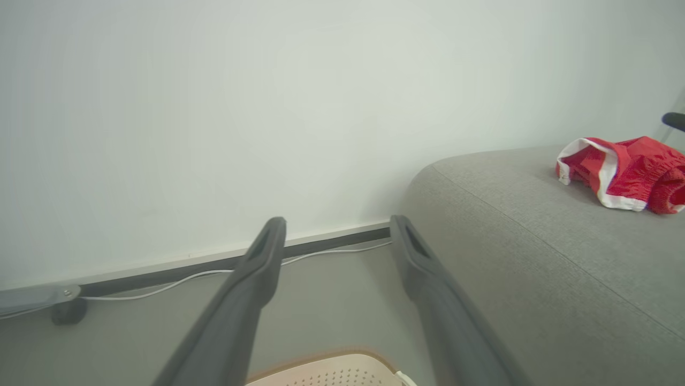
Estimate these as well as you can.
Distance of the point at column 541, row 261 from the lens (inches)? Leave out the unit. 14
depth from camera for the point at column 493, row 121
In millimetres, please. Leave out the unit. 784
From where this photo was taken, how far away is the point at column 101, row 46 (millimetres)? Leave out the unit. 385
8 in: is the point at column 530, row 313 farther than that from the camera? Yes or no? Yes.
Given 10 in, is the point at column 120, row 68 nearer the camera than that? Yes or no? No.
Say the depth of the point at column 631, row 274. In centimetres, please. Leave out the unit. 30
